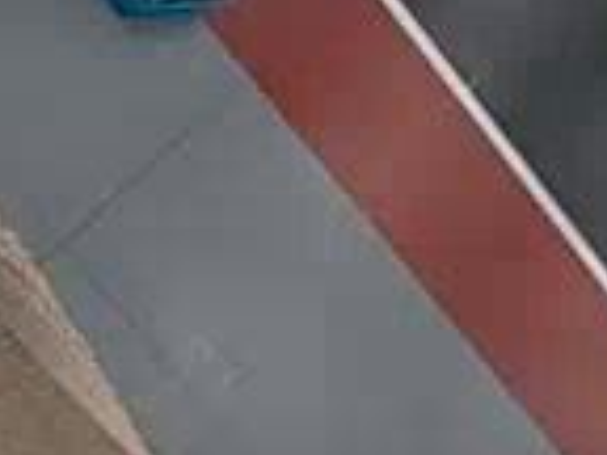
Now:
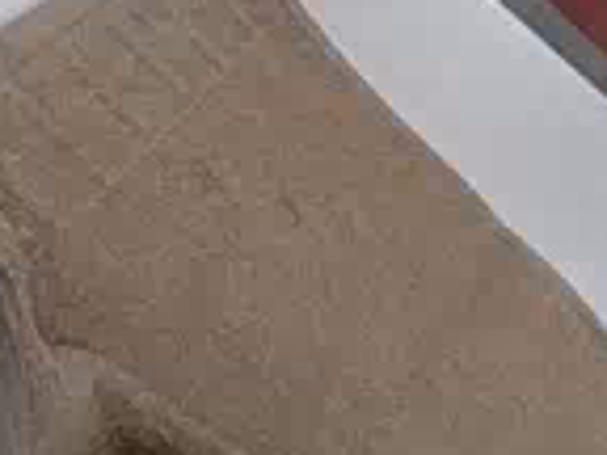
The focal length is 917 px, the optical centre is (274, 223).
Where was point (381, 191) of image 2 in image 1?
out of view
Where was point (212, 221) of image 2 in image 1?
out of view
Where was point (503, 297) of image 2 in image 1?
out of view
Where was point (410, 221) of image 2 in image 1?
out of view
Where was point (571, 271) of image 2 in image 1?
out of view
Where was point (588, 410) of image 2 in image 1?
out of view
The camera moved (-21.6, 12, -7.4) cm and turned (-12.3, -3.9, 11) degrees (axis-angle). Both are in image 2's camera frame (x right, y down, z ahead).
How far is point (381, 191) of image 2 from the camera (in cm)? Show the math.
In image 1: out of view, so can't triangulate
Depth by eye ≈ 42.6 cm
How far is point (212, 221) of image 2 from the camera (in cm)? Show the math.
In image 1: out of view, so can't triangulate
Depth by eye ≈ 36.6 cm
